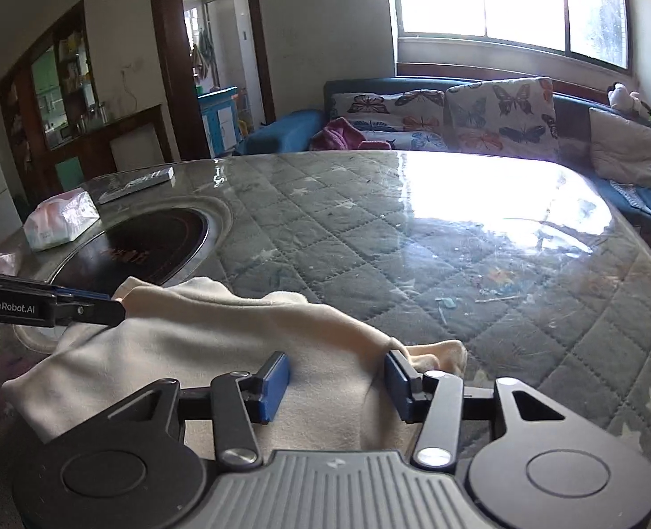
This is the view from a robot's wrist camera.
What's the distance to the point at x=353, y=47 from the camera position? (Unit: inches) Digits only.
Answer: 64.2
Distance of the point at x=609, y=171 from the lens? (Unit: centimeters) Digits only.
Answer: 121.2
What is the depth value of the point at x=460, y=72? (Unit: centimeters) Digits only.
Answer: 173.1
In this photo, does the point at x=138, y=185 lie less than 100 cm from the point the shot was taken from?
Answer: Yep
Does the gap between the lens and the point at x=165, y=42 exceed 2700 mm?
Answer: Nope
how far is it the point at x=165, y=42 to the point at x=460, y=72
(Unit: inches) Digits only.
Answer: 80.3
